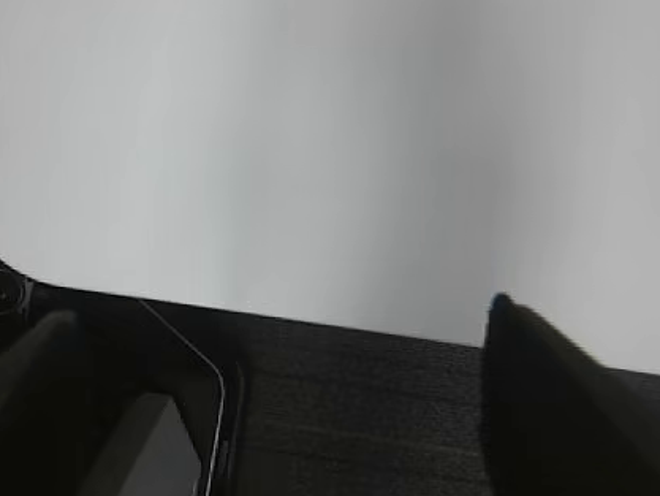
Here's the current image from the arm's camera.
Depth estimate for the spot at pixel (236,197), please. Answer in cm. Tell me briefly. From the lens, the spot at pixel (236,197) is about 30.8 cm away.
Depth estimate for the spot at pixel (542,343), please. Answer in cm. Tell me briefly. From the lens, the spot at pixel (542,343) is about 10.5 cm away.
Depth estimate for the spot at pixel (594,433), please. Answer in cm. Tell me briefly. From the lens, the spot at pixel (594,433) is about 9.1 cm away.
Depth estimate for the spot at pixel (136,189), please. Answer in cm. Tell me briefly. From the lens, the spot at pixel (136,189) is about 30.5 cm away.
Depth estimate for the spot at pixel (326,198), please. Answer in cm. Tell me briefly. From the lens, the spot at pixel (326,198) is about 31.0 cm away.
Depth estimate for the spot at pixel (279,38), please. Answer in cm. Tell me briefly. From the lens, the spot at pixel (279,38) is about 30.6 cm away.
